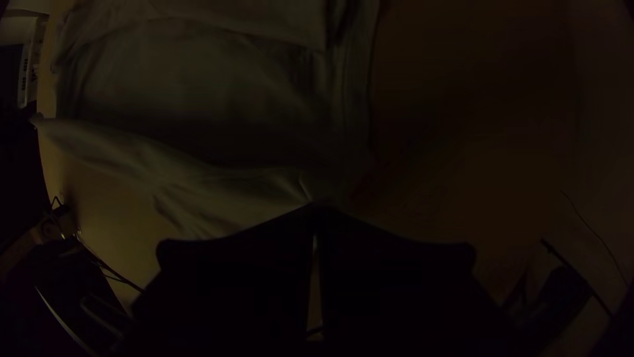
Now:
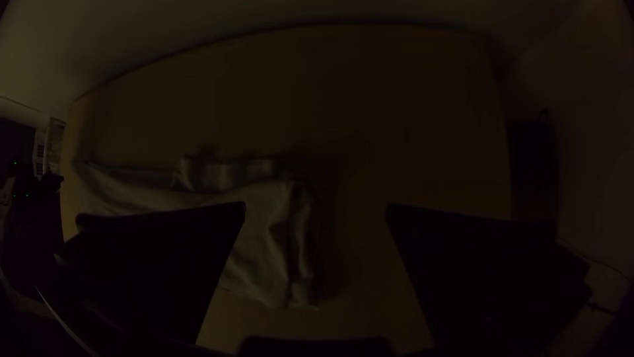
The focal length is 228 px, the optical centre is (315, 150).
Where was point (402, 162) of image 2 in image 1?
out of view
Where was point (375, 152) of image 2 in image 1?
out of view
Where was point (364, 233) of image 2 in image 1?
[443, 27]
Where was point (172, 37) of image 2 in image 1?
out of view
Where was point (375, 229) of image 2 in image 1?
[456, 26]
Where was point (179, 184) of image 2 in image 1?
out of view
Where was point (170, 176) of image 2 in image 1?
out of view
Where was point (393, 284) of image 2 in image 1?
[475, 121]
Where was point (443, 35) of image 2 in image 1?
out of view
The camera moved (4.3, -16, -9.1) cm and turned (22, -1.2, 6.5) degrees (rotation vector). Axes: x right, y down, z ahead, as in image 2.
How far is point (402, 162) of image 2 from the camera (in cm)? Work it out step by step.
Same point in image 1: out of view, so can't triangulate
Depth by eye ≈ 28.0 cm
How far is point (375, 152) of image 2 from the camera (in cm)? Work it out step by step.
Same point in image 1: out of view, so can't triangulate
Depth by eye ≈ 28.6 cm
